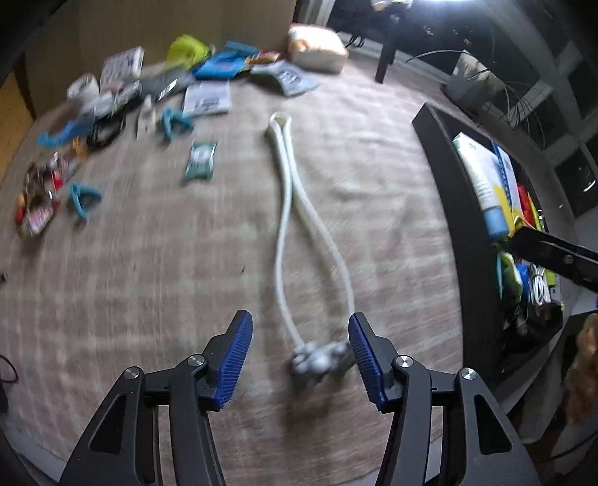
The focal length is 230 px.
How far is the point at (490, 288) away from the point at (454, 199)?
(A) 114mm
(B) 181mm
(A)
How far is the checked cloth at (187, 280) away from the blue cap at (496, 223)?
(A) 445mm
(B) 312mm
(B)
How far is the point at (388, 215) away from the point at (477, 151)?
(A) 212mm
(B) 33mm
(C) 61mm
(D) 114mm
(A)
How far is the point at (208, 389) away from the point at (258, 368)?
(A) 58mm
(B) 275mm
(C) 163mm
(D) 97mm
(D)
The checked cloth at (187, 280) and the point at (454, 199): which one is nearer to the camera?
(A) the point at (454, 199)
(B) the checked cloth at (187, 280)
(B)
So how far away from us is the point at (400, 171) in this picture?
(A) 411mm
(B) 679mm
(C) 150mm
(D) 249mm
(D)
